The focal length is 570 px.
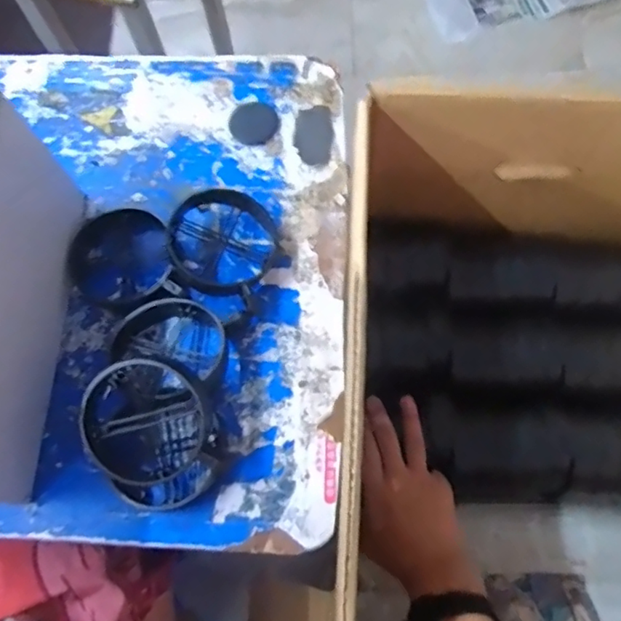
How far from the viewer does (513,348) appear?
2.115ft

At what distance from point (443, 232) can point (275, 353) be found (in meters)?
0.29

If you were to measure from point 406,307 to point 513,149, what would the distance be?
20.4cm

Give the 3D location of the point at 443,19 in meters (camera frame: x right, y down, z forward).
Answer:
(0.369, -0.809, 1.574)

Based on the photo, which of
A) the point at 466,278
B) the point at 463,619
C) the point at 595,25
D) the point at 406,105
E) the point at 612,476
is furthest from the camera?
the point at 595,25

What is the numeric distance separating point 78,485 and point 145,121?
1.213 feet

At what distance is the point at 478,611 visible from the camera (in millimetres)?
459

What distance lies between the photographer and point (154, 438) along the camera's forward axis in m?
0.48

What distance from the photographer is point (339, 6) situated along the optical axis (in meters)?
1.62

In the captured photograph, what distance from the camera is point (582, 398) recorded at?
24.55 inches

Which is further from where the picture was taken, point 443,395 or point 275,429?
point 443,395

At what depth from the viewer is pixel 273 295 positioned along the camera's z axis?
0.54 meters

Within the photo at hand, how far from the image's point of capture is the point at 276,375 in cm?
50.8

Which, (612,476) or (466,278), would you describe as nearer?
(612,476)

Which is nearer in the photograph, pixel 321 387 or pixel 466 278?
pixel 321 387

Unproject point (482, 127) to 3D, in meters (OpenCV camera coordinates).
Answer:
(0.173, -0.184, 0.569)

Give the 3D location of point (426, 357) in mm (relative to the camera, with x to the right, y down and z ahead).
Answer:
(131, 53, 638)

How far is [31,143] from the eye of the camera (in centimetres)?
47.6

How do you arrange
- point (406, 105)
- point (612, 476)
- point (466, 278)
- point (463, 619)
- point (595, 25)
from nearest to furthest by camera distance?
point (463, 619)
point (406, 105)
point (612, 476)
point (466, 278)
point (595, 25)

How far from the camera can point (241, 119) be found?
1.958 feet

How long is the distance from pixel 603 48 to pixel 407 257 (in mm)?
1329

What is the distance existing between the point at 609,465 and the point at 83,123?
0.66 metres

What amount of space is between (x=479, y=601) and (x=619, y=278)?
16.99 inches
